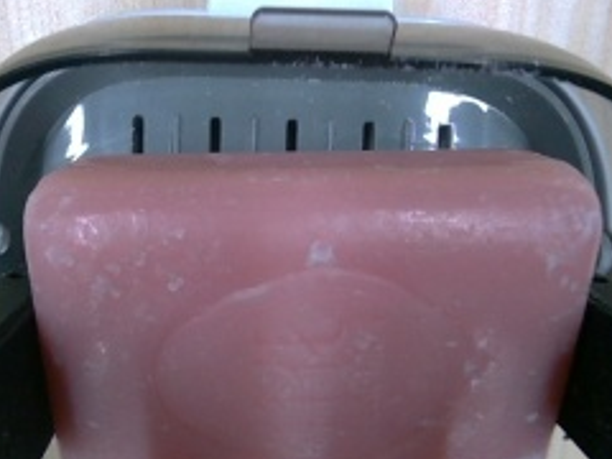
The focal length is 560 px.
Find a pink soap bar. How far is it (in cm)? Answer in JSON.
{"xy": [309, 307], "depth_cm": 6.6}
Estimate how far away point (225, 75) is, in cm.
7.8
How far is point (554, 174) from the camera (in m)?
0.065
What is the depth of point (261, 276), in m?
0.064
